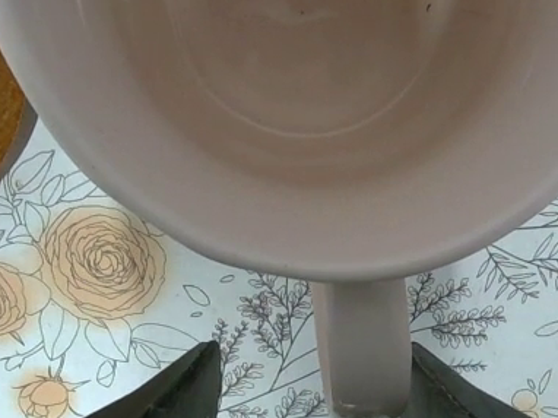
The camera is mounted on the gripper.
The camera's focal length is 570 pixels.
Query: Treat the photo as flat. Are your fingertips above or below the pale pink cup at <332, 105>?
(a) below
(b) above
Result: (a)
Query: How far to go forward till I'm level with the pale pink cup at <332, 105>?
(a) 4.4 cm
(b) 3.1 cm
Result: (a)
